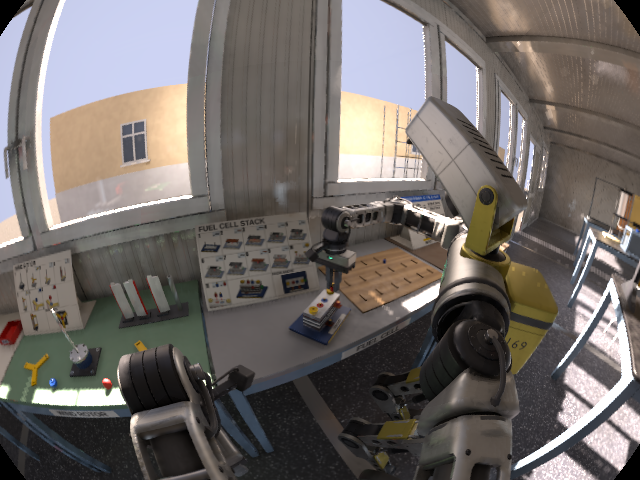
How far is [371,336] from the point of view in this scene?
2.131 ft

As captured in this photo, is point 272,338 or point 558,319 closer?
point 272,338

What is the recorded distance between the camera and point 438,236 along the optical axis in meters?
0.601

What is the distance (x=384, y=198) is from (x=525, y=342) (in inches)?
42.50

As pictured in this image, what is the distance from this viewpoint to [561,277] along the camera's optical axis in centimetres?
206.0

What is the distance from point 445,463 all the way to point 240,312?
0.721 m

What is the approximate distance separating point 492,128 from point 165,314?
295.8cm

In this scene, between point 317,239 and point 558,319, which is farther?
point 558,319

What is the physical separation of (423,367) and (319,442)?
1.062 metres

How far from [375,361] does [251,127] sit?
1.503 m

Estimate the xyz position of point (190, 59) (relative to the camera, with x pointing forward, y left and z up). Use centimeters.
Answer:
(54.6, 46.6, 64.9)

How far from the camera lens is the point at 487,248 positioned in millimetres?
282

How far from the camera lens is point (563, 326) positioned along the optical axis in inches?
49.57

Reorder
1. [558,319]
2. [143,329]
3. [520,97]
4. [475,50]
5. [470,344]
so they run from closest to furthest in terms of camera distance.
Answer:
[470,344]
[143,329]
[475,50]
[558,319]
[520,97]

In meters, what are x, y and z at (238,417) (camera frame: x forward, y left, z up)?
(0.927, 0.444, -0.966)

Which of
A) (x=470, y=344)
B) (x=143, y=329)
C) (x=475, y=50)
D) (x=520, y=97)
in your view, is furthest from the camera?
(x=520, y=97)

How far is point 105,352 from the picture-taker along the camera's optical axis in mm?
432

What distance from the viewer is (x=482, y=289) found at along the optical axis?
0.791ft

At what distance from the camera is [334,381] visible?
3.952 feet

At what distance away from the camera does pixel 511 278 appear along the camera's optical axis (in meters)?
0.310

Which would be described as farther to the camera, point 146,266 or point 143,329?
point 146,266

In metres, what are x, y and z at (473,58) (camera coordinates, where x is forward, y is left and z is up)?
(1.214, -1.333, 1.577)

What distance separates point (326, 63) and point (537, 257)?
434.3 centimetres
